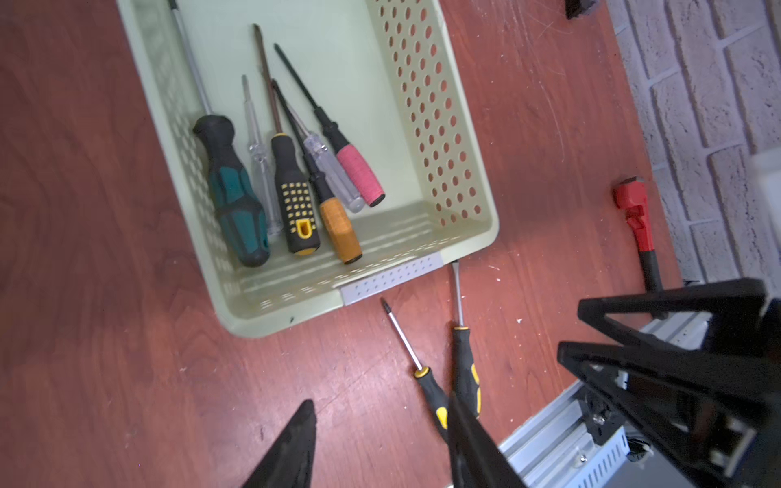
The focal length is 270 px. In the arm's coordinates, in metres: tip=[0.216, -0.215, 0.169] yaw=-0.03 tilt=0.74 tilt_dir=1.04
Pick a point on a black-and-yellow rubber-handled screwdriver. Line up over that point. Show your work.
Black-and-yellow rubber-handled screwdriver: at (299, 229)
Where the gripper would land: (314, 338)
Error right in the image ≈ -0.019 m
Error up in the image ≈ 0.081 m
Image right, in the arm's axes = (cos(yaw), sin(yaw)) = (cos(-0.03), sin(-0.03)) = (1.000, -0.030)
Image up, in the arm's axes = (-sin(yaw), cos(yaw)) = (0.030, 1.000)
Move = error right × image right + error up × image up = -0.019 × (1.000, -0.030) + 0.081 × (0.030, 1.000) = (-0.017, 0.082) m
Goal = tip + move = (0.216, -0.215) + (-0.017, 0.082) = (0.199, -0.133) m
Distance to move = √((-0.017)² + 0.082²) = 0.084 m
Lined up already (within 0.02 m)? 0.084 ≥ 0.02, so no
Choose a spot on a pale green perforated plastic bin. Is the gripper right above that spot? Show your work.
Pale green perforated plastic bin: at (370, 53)
Where the gripper would land: (314, 338)
Error right in the image ≈ 0.045 m
Error up in the image ≈ 0.270 m
Image right, in the arm's axes = (cos(yaw), sin(yaw)) = (cos(-0.03), sin(-0.03)) = (1.000, -0.030)
Image up, in the arm's axes = (-sin(yaw), cos(yaw)) = (0.030, 1.000)
Move = error right × image right + error up × image up = 0.045 × (1.000, -0.030) + 0.270 × (0.030, 1.000) = (0.053, 0.269) m
Goal = tip + move = (0.216, -0.215) + (0.053, 0.269) = (0.269, 0.054) m
Distance to move = √(0.053² + 0.269²) = 0.274 m
Lined up (within 0.02 m)? 0.274 ≥ 0.02, so no
